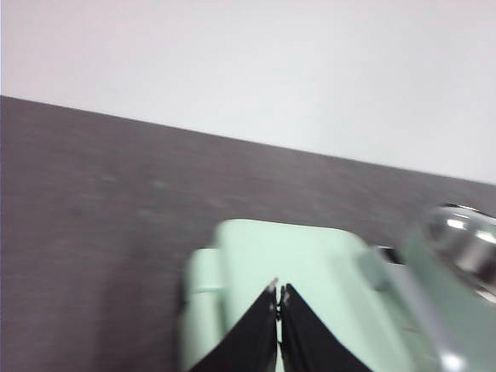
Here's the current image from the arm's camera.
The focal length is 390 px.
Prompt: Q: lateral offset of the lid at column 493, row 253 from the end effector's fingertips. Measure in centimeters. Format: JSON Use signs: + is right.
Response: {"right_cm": 19.7}

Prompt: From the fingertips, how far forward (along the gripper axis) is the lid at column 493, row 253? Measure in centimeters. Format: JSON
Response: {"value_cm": 21.6}

